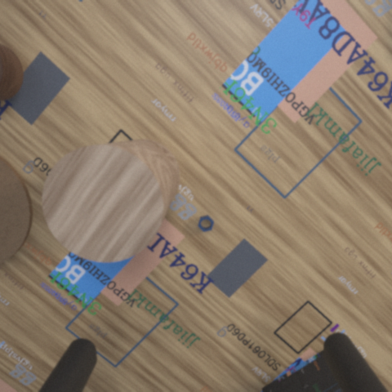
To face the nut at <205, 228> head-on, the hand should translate 0 inches left and 1 inch up.
